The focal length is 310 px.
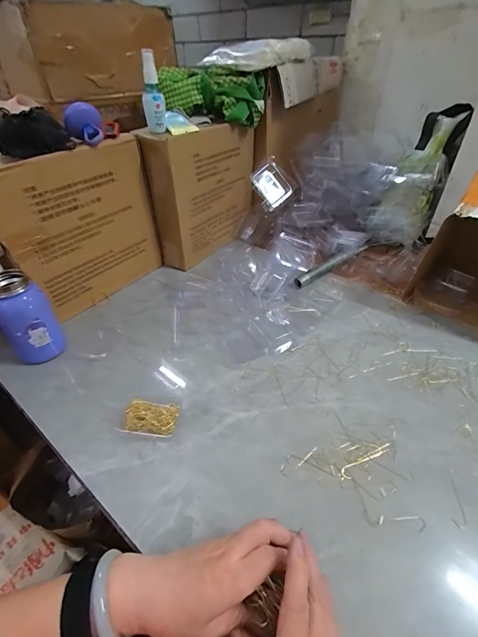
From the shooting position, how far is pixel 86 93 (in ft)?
2.25

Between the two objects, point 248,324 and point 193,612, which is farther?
point 248,324

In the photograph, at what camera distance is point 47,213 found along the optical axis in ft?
1.68

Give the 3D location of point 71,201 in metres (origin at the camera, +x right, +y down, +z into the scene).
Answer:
(-0.283, -0.198, 0.533)

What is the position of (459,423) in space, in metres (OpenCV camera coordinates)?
(0.298, 0.142, 0.427)

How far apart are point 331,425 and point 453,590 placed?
18.8 centimetres

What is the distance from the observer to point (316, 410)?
1.464 ft

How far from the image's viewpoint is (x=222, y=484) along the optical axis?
36.9 cm

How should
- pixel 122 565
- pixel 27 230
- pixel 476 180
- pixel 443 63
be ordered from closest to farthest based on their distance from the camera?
pixel 122 565 → pixel 27 230 → pixel 476 180 → pixel 443 63

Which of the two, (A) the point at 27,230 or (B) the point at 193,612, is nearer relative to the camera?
(B) the point at 193,612

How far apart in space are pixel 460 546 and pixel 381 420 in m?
0.15

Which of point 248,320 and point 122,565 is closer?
point 122,565

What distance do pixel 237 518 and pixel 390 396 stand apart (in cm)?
27.4

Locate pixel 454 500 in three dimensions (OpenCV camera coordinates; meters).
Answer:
(0.242, 0.205, 0.354)

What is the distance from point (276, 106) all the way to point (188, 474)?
77.1 centimetres

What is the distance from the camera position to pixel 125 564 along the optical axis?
0.28 m

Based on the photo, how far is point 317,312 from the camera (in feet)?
1.97

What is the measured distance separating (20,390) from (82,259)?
0.25 meters

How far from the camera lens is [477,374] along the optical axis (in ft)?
1.62

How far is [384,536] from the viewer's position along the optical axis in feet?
1.07

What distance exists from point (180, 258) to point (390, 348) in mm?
474

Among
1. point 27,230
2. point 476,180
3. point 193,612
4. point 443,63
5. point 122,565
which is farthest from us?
point 443,63

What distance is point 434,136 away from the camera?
0.74 m
